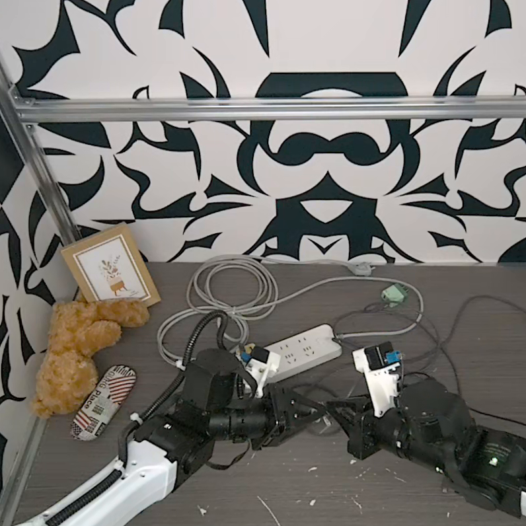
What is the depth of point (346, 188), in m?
1.104
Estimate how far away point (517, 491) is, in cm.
51.9
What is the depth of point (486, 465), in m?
0.551
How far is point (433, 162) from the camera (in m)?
1.060
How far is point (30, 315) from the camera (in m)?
1.016
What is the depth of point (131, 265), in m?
1.091
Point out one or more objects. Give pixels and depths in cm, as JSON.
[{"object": "tan teddy bear", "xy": [80, 329], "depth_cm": 99.1}, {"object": "framed plant picture", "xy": [110, 265], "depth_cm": 107.3}, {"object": "dark usb cable pink charger", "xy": [446, 330], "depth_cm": 111.4}]
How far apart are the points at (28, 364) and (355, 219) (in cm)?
76.6
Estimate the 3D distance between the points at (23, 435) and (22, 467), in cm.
6.9
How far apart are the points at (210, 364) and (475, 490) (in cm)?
34.2
